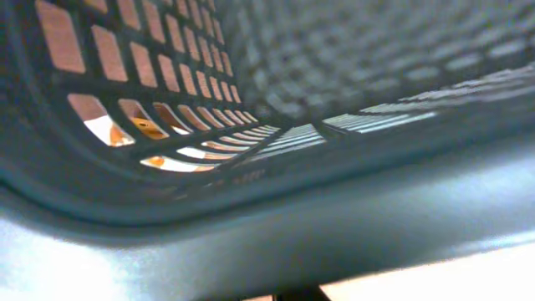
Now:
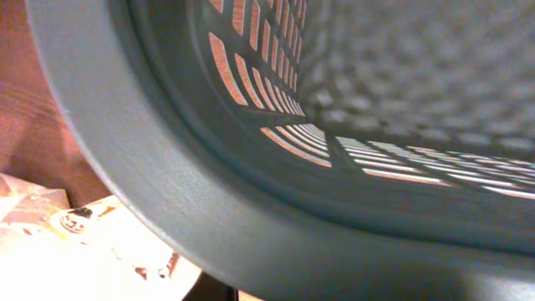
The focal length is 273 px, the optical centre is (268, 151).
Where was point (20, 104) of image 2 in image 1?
out of view
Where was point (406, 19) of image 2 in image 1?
out of view
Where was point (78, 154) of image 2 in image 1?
hidden
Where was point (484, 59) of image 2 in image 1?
out of view
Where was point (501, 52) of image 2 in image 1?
out of view
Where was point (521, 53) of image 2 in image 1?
out of view
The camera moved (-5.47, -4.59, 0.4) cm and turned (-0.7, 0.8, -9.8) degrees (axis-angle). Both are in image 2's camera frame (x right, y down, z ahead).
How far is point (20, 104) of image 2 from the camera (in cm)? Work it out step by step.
In image 1: out of view, so can't triangulate
Depth by eye ≈ 38.4 cm
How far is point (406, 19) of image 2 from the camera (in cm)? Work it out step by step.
In image 1: out of view, so can't triangulate
Depth by eye ≈ 27.5 cm
